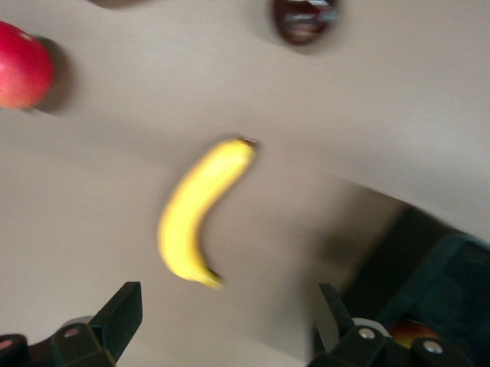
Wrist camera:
TCP lateral offset to the banana = 3 cm to the left
TCP lateral offset to the apple at <26, 65> = 20 cm to the left
the apple at <26, 65> up/down offset (gripper frame) = 17 cm up
the banana depth along approach from the gripper tips = 15 cm
Image-frame vertical shift to point the jaws at the banana = up
the apple at <26, 65> ahead of fingertips along the gripper's axis = 13 cm
